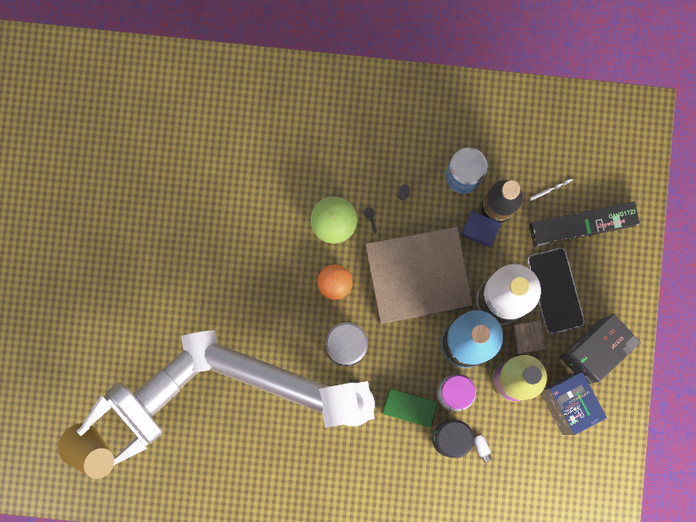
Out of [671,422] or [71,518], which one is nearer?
[71,518]

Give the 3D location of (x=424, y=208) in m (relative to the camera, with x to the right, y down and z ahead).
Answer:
(0.141, -0.096, 3.081)

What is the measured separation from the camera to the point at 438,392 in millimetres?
3010

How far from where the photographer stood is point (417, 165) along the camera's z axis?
10.132 feet

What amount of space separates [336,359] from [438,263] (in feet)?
0.88

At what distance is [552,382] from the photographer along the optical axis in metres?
3.05

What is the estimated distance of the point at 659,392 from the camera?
12.861ft

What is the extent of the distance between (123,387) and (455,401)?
0.58 m

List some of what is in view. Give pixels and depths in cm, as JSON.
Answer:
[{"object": "bottle", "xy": [471, 339], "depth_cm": 276.8}, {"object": "can", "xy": [346, 344], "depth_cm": 294.4}]

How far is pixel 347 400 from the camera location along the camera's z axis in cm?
277.3

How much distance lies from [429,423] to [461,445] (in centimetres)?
10.7

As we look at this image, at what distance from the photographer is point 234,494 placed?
3.02m

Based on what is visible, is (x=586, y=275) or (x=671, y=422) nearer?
(x=586, y=275)

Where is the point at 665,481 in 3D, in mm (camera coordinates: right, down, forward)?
(733, 510, 3900)

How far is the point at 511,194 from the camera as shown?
2852mm

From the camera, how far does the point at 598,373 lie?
2888mm

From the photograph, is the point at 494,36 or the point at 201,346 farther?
the point at 494,36

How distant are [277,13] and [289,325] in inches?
46.31
